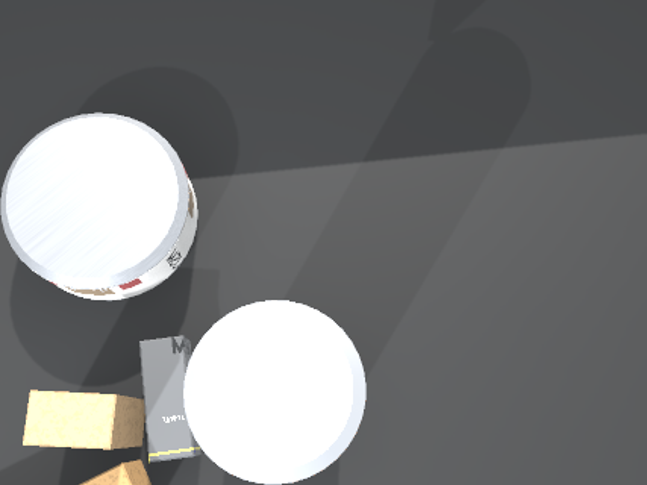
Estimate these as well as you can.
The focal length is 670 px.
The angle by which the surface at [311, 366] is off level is 0°.
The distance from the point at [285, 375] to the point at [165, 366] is 127 mm.
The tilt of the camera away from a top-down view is 16°.
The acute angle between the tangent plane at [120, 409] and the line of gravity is 1°.
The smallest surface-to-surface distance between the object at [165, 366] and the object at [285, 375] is 16 mm.
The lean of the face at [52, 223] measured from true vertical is 90°.
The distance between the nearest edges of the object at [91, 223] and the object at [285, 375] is 58 mm.
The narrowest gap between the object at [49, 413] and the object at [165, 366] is 3 mm.
